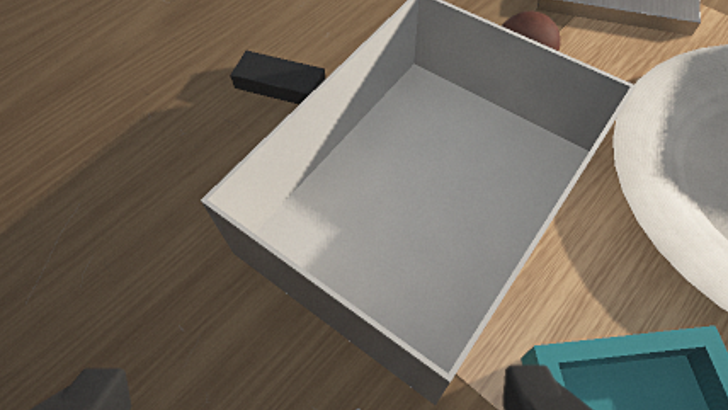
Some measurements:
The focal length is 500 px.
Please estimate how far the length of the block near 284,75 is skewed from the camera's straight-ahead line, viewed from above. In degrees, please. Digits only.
68
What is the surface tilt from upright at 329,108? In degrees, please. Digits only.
0
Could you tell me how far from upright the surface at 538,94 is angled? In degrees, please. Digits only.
0
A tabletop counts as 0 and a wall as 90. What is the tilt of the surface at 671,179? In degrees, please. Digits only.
19
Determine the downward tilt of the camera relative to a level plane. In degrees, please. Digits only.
60
